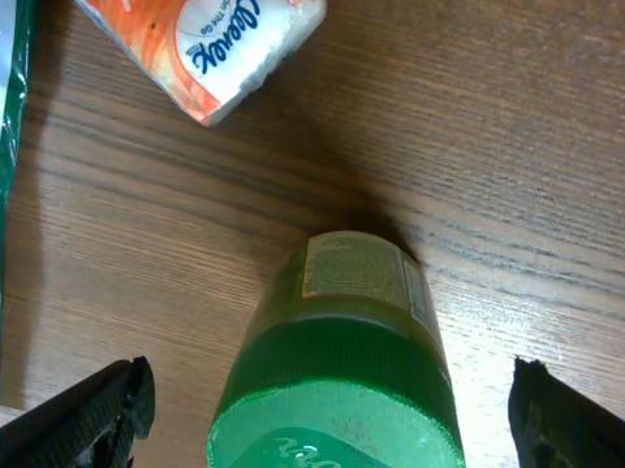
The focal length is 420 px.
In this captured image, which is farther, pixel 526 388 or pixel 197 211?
pixel 197 211

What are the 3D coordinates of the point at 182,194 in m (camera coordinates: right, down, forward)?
(-0.052, -0.016, 0.171)

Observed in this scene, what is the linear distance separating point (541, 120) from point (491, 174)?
2.4 cm

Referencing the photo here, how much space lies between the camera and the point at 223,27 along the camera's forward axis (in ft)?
0.40

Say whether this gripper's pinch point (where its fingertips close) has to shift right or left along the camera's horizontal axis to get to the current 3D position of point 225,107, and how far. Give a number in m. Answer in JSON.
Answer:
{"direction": "left", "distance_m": 0.029}

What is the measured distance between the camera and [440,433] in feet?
0.31

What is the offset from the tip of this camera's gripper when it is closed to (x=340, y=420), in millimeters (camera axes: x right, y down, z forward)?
(5, 8, 1)

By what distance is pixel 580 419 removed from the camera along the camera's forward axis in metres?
0.07

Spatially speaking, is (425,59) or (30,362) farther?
(30,362)

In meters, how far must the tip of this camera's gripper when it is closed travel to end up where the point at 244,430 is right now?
0.02

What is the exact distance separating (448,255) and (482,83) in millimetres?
65

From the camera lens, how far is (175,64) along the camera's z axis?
0.13 metres

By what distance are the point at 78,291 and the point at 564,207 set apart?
0.21m

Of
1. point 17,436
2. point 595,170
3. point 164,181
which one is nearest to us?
point 17,436

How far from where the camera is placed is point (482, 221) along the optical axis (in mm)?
161

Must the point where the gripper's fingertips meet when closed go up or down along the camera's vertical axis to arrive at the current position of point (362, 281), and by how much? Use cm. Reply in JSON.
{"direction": "up", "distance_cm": 2.0}

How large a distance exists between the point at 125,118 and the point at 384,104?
3.85 inches

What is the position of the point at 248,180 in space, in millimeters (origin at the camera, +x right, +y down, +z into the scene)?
(-25, -21, 165)

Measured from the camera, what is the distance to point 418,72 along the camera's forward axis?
14.2 centimetres

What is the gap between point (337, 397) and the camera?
94 mm

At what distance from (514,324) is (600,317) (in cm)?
3.4

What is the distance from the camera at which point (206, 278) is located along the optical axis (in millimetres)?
186

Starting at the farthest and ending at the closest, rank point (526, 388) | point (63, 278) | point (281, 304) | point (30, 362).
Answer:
point (30, 362) > point (63, 278) > point (281, 304) > point (526, 388)

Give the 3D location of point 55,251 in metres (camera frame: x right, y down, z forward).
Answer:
(-0.115, 0.008, 0.190)

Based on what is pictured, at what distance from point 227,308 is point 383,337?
10.2 centimetres

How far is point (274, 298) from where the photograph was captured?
0.13 m
